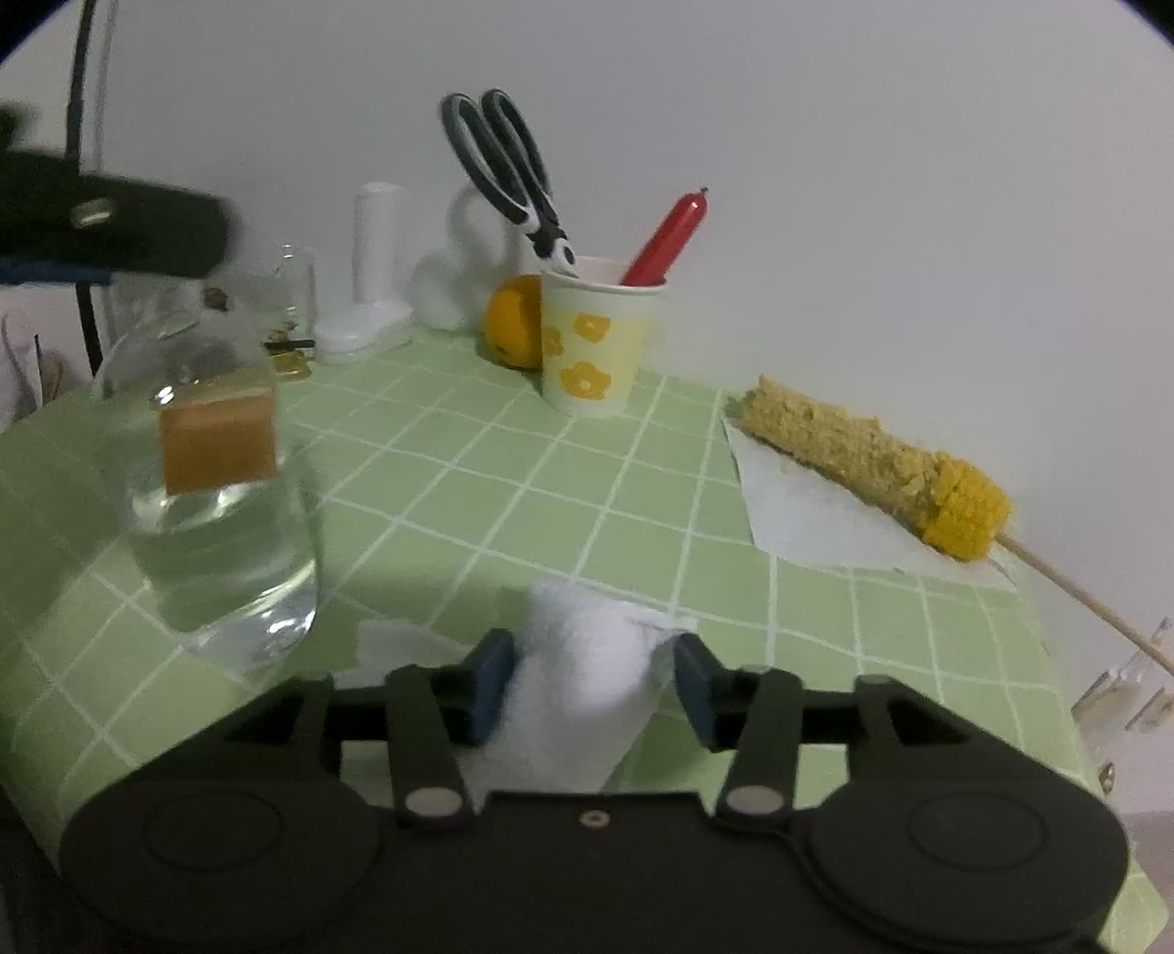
**Question:** To get the towel at (593, 674) over to the flowered paper cup, would it have to move closer to the camera or farther from the camera?
**Answer:** Farther.

**Question:** Does the towel at (593, 674) need to move down or up in the image so that it reaches the flowered paper cup?
**Answer:** Up.

**Question:** Is a gripper opening of 0.94 inches too small to fit around the flowered paper cup?
**Answer:** Yes.

